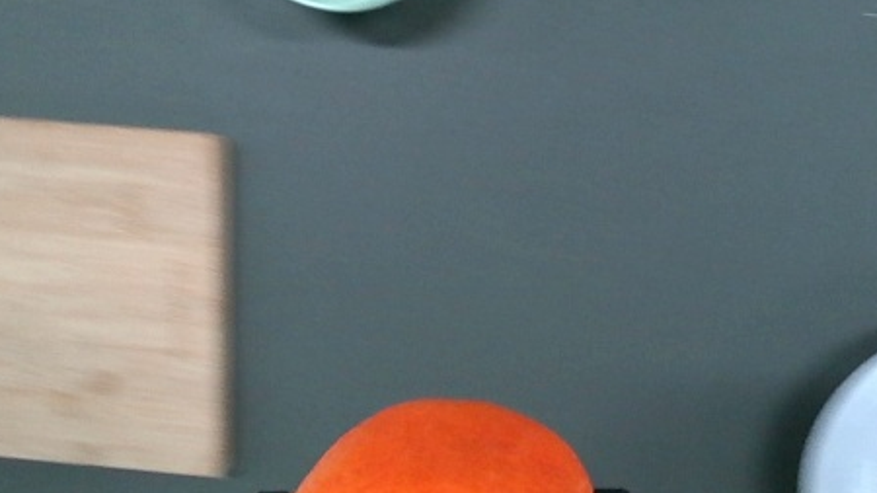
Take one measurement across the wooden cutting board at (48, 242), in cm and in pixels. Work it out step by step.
Physical size: about 23.9 cm
Opposite edges: (32, 458), (57, 124)
Size in pixels = sqrt((57 - 32)^2 + (458 - 124)^2) = 335 px
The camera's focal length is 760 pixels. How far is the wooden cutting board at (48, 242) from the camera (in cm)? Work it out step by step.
Distance = focal length * physical size / size in pixels = 760 * 23.9 / 335 = 54.2 cm
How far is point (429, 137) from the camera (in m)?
0.488
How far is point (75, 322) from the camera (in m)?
0.514
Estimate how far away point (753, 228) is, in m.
0.486
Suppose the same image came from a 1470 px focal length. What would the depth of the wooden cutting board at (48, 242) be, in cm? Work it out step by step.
Distance = focal length * physical size / size in pixels = 1470 * 23.9 / 335 = 104.9 cm
